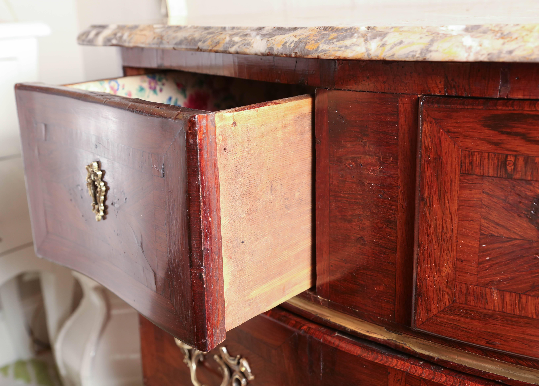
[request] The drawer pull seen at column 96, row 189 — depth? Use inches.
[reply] 36.2in
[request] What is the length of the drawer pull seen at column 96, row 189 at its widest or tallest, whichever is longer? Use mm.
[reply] 73mm
